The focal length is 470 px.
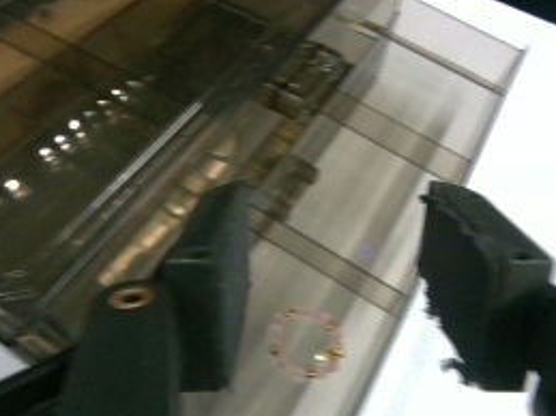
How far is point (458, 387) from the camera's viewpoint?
192 mm

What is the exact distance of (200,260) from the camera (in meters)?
0.074

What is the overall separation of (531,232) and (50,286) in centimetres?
22.4

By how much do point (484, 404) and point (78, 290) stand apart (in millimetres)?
167

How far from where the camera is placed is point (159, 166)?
114 millimetres

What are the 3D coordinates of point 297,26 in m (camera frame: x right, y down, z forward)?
(0.006, -0.059, 0.149)

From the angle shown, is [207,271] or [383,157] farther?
[383,157]

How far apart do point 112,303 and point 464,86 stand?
0.777 feet

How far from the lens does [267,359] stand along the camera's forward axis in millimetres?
195

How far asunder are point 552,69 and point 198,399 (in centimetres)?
29.7

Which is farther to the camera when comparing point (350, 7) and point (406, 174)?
point (406, 174)

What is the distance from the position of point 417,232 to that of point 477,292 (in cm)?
15.6

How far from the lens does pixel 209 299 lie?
0.075 metres

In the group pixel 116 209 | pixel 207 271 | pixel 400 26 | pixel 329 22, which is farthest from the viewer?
pixel 400 26

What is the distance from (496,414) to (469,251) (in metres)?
0.142

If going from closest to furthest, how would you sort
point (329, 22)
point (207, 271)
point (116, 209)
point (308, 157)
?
point (207, 271)
point (116, 209)
point (329, 22)
point (308, 157)

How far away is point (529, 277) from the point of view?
0.239ft

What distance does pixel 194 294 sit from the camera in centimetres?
7.5

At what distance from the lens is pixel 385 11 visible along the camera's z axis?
8.54 inches

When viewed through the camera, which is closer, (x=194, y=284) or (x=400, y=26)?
(x=194, y=284)

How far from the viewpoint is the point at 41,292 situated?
0.095 meters

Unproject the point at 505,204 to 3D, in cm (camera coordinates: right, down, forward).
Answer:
(12.1, -0.2, 24.2)

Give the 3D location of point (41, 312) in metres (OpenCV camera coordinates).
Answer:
(-0.047, 0.021, 0.094)
